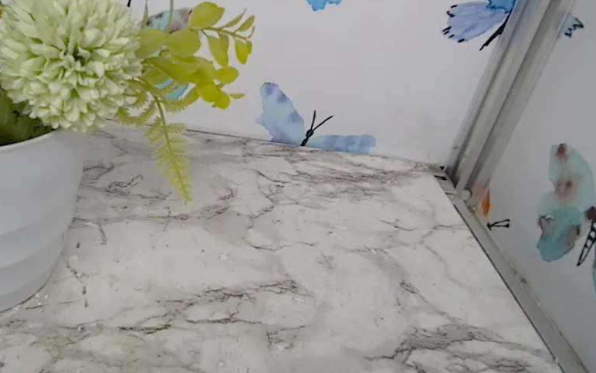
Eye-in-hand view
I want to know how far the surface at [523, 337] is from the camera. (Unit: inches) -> 15.4 inches or so.
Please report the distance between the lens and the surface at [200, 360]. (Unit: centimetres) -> It's roughly 29.5 centimetres from the lens.
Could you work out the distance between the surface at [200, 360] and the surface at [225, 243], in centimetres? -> roughly 10.0 centimetres
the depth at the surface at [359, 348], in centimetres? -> 33.7 centimetres.
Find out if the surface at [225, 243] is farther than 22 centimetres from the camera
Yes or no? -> Yes.
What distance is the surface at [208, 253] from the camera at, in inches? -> It's 14.4 inches away.
